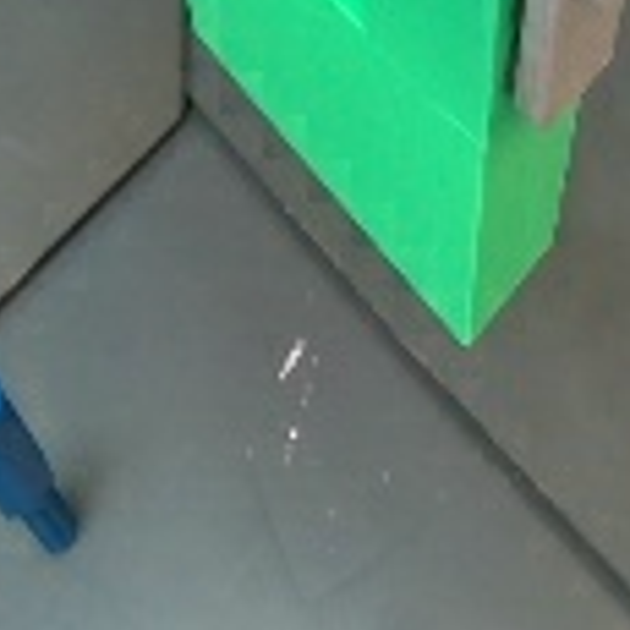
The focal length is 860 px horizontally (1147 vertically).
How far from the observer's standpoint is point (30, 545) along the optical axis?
0.396 meters

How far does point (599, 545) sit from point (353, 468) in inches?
4.33

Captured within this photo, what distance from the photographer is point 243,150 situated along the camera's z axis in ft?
1.474

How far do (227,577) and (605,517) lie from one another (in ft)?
0.526

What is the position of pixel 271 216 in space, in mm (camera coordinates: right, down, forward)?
(-22, -38, 446)

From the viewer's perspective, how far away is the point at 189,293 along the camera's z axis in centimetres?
43.3

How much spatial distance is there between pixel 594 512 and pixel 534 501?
31 mm

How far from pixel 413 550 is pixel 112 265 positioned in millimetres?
182

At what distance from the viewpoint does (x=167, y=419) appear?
41.1 centimetres

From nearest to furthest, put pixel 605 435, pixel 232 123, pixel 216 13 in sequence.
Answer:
pixel 216 13 → pixel 605 435 → pixel 232 123

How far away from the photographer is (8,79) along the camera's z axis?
0.420 m

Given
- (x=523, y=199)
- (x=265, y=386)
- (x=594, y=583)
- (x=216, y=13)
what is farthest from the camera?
(x=265, y=386)

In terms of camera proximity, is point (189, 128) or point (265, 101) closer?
point (265, 101)

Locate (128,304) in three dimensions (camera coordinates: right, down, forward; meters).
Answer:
(-0.089, -0.005, 0.434)

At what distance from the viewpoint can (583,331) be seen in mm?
335

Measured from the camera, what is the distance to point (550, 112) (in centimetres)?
13.4

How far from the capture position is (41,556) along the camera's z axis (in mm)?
394

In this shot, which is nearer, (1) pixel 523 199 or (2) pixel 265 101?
(1) pixel 523 199

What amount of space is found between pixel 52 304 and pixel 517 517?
0.234 m

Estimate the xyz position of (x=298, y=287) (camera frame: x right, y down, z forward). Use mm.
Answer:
(-7, -11, 430)

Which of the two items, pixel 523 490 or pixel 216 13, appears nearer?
pixel 216 13

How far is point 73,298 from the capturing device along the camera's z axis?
0.438m

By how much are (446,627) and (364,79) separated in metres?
0.242
